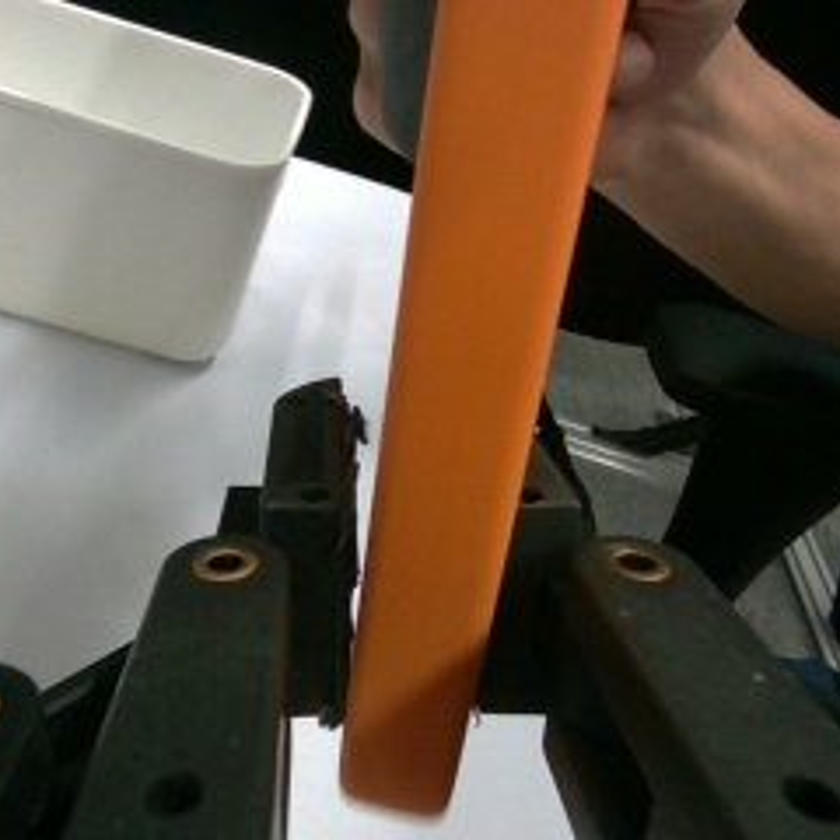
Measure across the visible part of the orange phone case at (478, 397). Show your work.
True span: about 1.3 cm
Edges: (390, 378), (533, 410)
Span in pixels = sqrt((533 - 390)^2 + (410 - 378)^2) = 147 px
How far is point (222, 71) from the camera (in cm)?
32.1
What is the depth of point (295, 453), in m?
0.10
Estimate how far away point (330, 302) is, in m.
0.38
